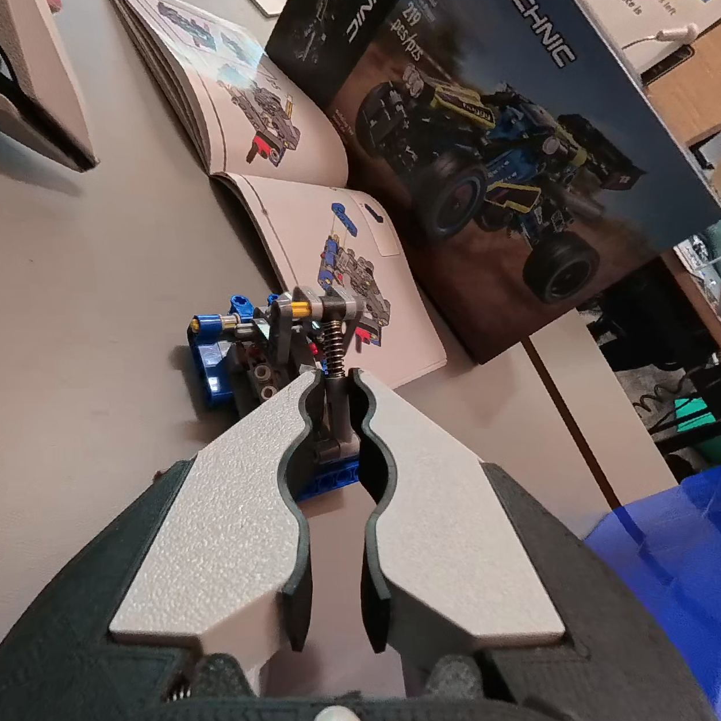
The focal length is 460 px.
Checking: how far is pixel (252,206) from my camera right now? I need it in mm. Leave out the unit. 225
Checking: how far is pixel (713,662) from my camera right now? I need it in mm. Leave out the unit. 105
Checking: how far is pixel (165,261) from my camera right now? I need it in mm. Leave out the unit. 191
